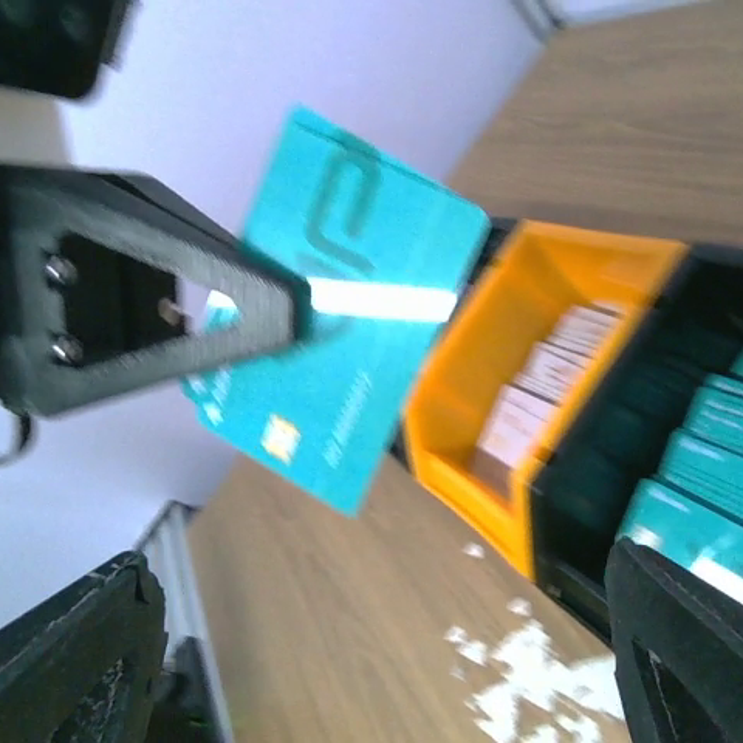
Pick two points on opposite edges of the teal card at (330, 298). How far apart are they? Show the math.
Physical size ≈ 8.4 cm
Opposite edges: (256, 458), (395, 161)
Size in pixels = √((395 − 256)² + (458 − 161)²) = 328 px
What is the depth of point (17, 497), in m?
0.66
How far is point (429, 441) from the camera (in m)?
0.39
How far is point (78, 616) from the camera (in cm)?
7.0
